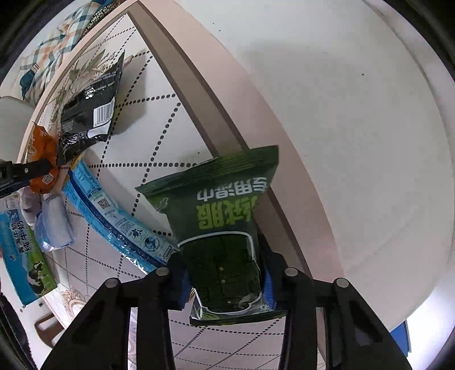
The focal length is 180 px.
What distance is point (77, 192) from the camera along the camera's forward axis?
0.117 meters

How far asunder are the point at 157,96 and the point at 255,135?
80mm

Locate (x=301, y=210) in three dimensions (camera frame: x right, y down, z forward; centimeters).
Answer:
(5.0, 1.1, 10.9)

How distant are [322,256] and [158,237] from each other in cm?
12.7

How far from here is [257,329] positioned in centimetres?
13.3

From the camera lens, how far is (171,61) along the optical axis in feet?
0.343

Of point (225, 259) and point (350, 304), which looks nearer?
point (350, 304)

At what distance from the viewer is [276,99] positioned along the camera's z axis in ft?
0.327

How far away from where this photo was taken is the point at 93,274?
159 mm

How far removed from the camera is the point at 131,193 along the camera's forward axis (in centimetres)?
12.7

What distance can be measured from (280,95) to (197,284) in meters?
0.124

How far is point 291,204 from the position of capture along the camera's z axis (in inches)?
4.31

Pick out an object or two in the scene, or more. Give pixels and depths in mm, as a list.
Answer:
- green wipes pack (219, 216): 81 mm

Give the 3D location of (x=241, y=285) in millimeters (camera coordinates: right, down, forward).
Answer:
(8, 47, 82)

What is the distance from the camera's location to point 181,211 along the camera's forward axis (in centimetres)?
8.2

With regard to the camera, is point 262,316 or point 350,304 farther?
point 262,316

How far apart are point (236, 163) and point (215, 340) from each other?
18.9 centimetres

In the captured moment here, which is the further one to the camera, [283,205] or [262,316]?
[283,205]
